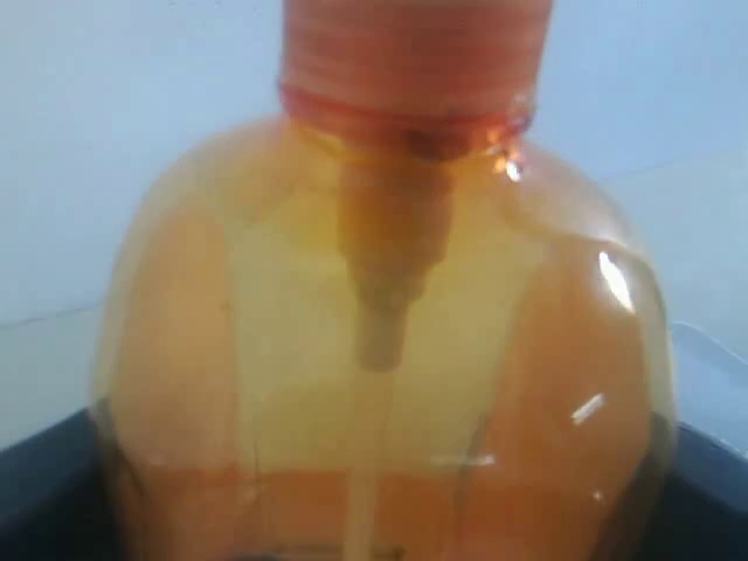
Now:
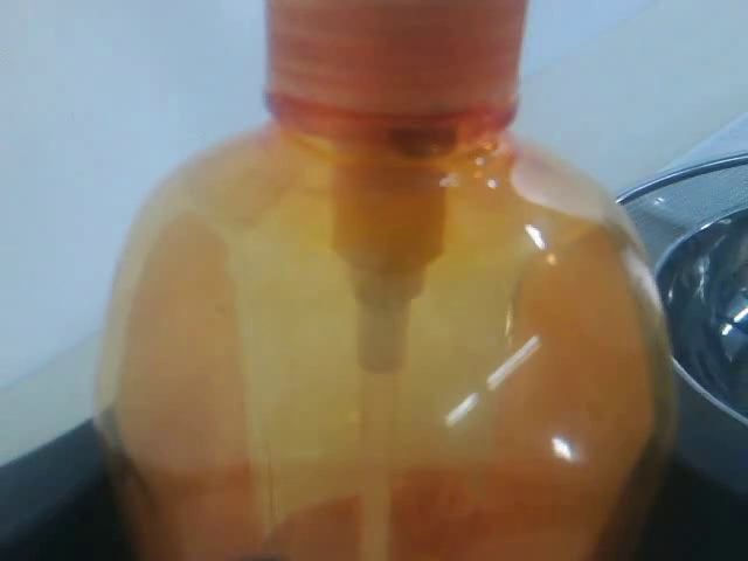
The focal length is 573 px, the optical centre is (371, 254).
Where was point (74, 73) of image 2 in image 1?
[152, 129]
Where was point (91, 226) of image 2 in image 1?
[115, 249]
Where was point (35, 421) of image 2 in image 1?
[21, 412]
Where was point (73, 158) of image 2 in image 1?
[122, 193]
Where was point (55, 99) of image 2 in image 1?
[128, 146]
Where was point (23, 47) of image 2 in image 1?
[120, 99]
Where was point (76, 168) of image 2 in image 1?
[122, 202]
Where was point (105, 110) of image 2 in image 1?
[165, 164]
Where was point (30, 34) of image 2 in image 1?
[130, 91]
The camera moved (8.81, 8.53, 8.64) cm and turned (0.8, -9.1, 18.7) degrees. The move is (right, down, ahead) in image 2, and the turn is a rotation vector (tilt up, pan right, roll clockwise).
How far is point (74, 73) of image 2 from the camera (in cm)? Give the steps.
In image 1: (152, 129)
Lens distortion: small
Without the rotation = (152, 129) rotated by (-0.8, 9.1, -18.7) degrees = (225, 202)
Parallax in x = 225 - 74 = 151 px
Pixels from centre = 225 - 371 = -146 px
Depth = (focal length * move right - pixels from centre * move ahead) / parallax = (573 * 8.81 - (-146) * 8.64) / 151 = (5048.13 - (-1261.44)) / 151 = 6309.57 / 151 = 41.8 cm
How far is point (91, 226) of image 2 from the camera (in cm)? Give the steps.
In image 1: (115, 249)
Lens distortion: small
Without the rotation = (115, 249) rotated by (-0.8, 9.1, -18.7) degrees = (228, 321)
Parallax in x = 228 - 91 = 137 px
Pixels from centre = 228 - 371 = -143 px
Depth = (focal length * move right - pixels from centre * move ahead) / parallax = (573 * 8.81 - (-143) * 8.64) / 137 = (5048.13 - (-1235.52)) / 137 = 6283.65 / 137 = 45.9 cm
